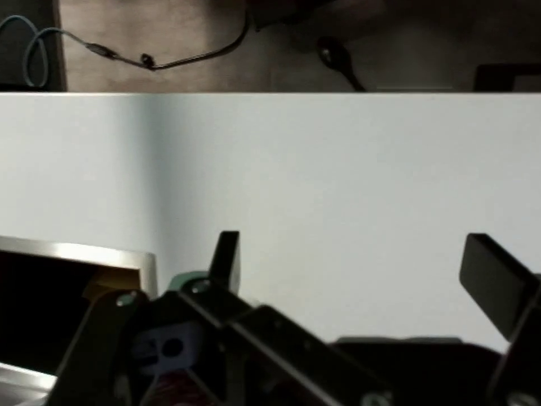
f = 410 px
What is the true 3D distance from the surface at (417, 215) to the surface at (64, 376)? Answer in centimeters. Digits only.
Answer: 28.9
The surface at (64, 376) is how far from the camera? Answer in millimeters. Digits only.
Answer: 83
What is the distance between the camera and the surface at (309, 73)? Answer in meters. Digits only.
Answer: 1.201
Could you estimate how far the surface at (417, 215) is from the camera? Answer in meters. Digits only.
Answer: 0.325
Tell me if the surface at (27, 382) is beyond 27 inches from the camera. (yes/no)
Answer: no
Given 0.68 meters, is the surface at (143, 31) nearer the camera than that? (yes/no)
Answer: no
